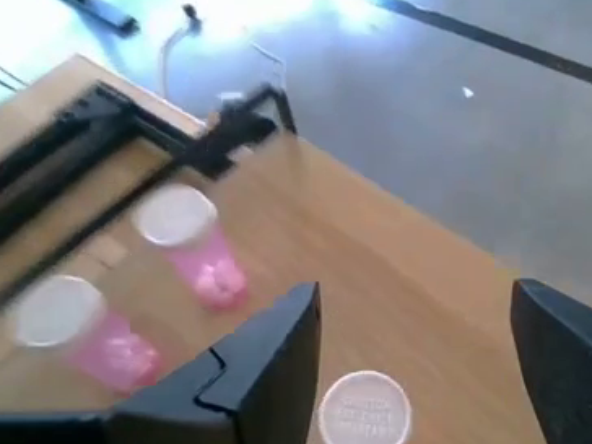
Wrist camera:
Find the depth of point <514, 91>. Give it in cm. 159.0
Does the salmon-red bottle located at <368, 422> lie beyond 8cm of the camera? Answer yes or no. Yes.
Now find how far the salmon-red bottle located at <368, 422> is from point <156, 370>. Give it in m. 0.118
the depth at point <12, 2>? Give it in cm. 249.3
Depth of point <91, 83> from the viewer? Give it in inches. 24.1
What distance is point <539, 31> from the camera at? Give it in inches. 67.9
